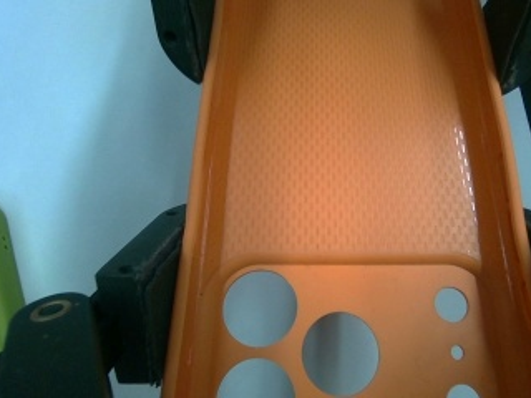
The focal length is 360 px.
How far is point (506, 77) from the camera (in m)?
0.08
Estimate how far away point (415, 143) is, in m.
0.09
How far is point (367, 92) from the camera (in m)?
0.10
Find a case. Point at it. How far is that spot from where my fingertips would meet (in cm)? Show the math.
Where the fingertips would meet: at (346, 222), depth ≈ 11.4 cm
Case: at (345, 166), depth ≈ 8.8 cm
Forward = object depth - fingertip depth = 8.8 - 11.4 = -2.6 cm
Right of the fingertips ≈ -0.2 cm
Down from the fingertips ≈ -1.5 cm
Distance = sqrt(forward^2 + right^2 + down^2) = sqrt((-2.6)^2 + (-0.2)^2 + (-1.5)^2) = 3.0 cm
